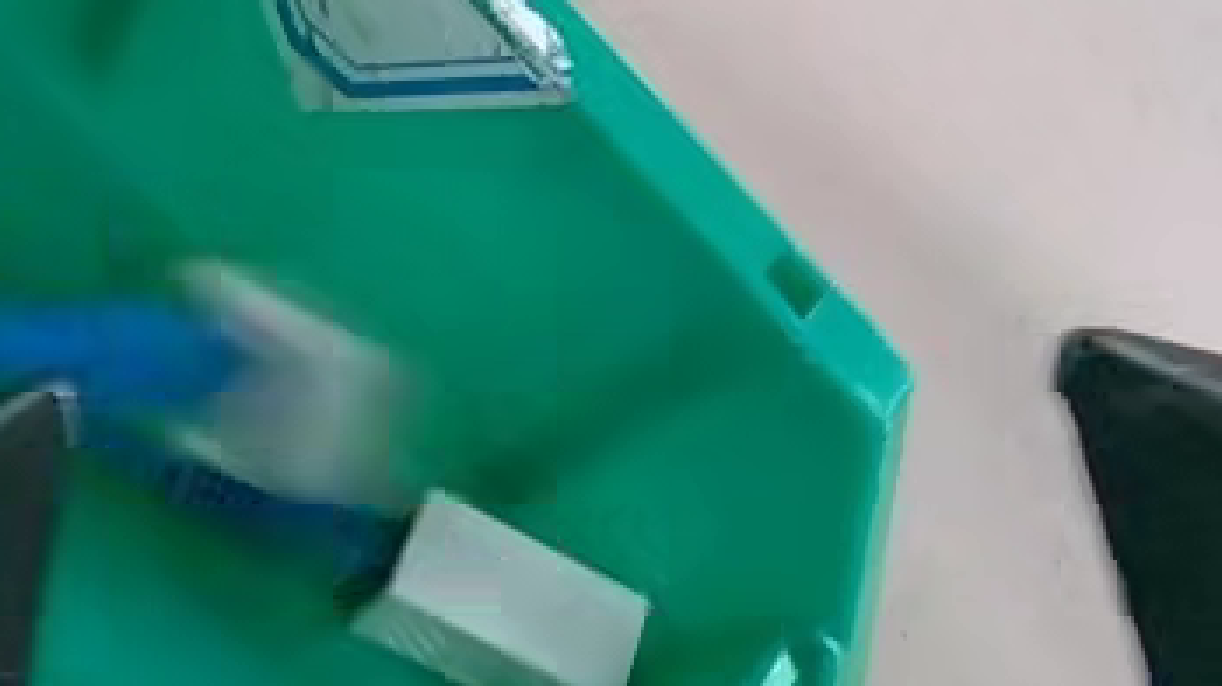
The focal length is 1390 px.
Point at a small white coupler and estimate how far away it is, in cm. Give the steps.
Pixel: (495, 610)
Edge pixels: (394, 561), (629, 678)
Apparent size = sqrt((629 - 394)^2 + (678 - 561)^2) = 263 px
Physical size ≈ 3.7 cm
Distance from the camera = focal length * physical size / apparent size = 1390 * 3.7 / 263 = 19.6 cm
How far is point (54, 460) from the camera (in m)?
0.095
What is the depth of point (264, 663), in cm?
20.1
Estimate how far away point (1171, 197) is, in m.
0.354
